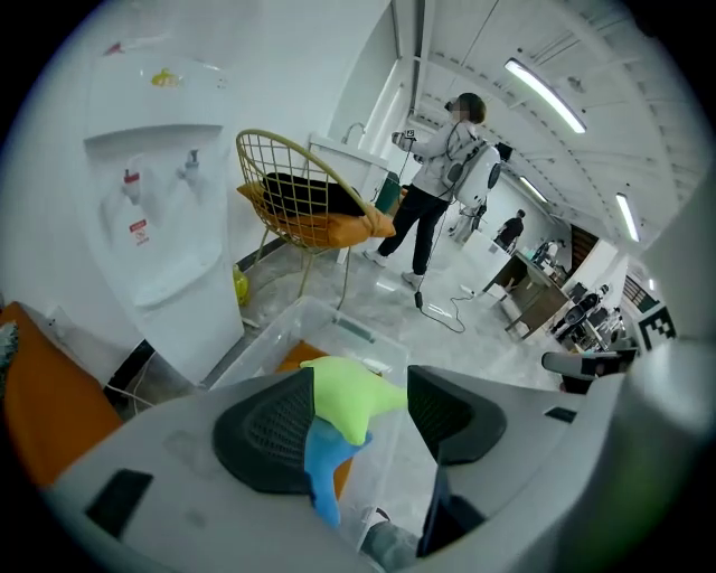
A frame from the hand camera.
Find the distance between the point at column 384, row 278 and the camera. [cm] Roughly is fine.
139 centimetres.
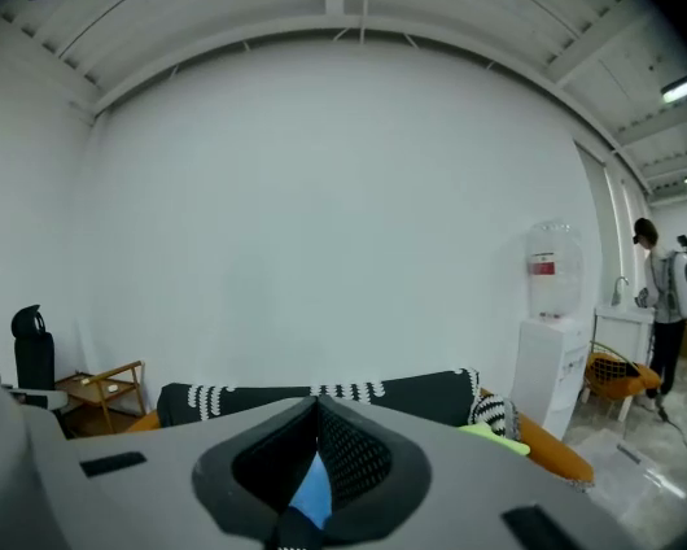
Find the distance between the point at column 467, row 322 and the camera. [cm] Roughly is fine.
81 centimetres.
